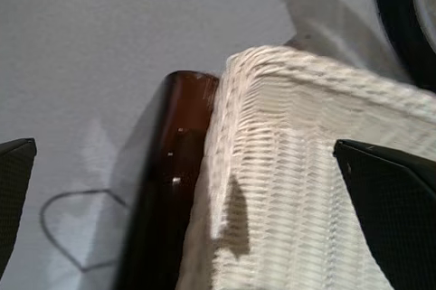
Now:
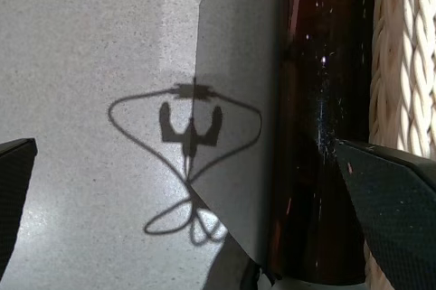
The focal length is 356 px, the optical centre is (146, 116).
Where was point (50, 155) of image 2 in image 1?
out of view
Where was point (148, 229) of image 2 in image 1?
out of view
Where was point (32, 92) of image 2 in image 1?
out of view
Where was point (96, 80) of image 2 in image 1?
hidden
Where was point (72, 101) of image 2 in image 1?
out of view
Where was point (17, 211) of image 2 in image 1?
on the gripper
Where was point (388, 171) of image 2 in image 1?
on the gripper
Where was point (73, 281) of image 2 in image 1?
out of view
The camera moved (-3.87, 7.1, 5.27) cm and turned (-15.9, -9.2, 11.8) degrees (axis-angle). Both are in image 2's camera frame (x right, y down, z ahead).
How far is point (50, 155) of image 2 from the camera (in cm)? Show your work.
Same point in image 1: out of view, so can't triangulate
Estimated depth ≈ 58.4 cm
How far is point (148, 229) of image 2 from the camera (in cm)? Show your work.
Same point in image 1: out of view, so can't triangulate
Estimated depth ≈ 55.1 cm
